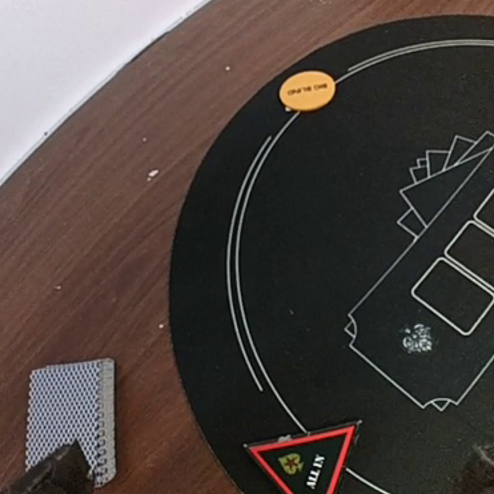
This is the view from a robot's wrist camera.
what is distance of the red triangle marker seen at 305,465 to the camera 0.226 metres
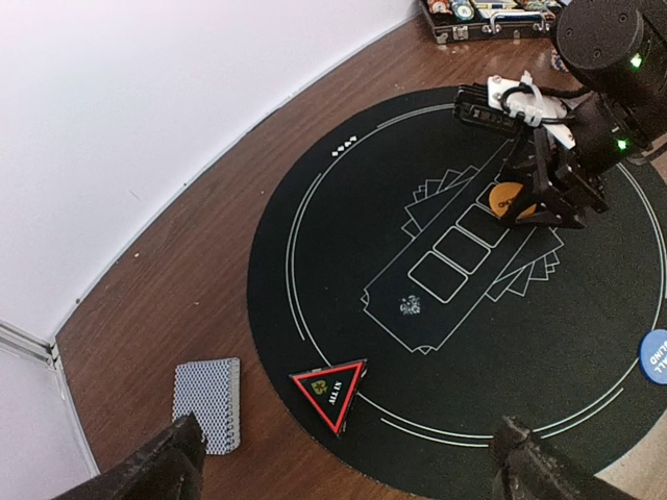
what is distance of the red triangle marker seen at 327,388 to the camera 0.274 metres
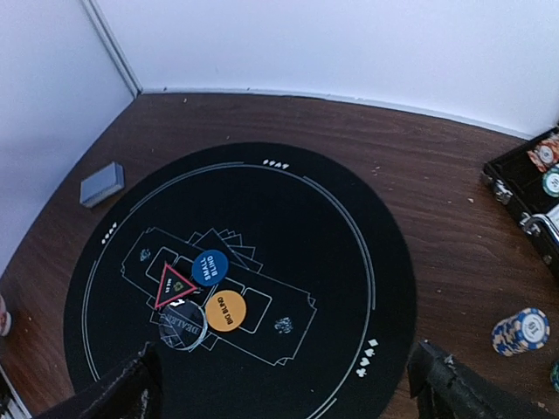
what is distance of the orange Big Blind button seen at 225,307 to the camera 0.315 metres
